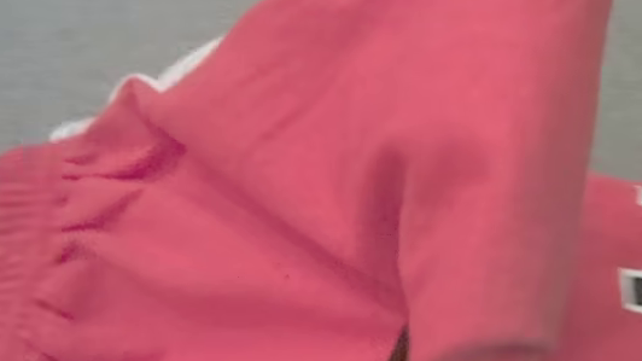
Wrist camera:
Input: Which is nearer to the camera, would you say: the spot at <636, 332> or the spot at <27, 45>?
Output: That's the spot at <636, 332>.
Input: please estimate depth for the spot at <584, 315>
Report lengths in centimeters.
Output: Close to 15.2 cm.
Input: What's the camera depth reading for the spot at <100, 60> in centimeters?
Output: Close to 26.1 cm.
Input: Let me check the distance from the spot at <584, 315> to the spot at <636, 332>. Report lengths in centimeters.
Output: Roughly 1.6 cm.
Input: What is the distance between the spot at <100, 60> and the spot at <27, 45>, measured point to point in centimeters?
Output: approx 3.2 cm
